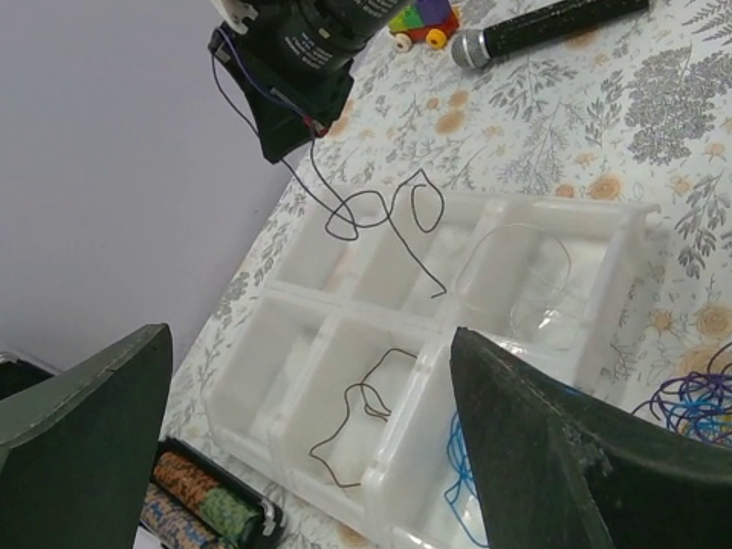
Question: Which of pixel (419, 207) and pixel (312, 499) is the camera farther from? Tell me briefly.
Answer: It's pixel (419, 207).

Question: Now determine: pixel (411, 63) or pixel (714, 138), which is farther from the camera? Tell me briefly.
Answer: Pixel (411, 63) is the more distant one.

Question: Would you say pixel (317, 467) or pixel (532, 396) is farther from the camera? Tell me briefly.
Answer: Pixel (317, 467), by depth.

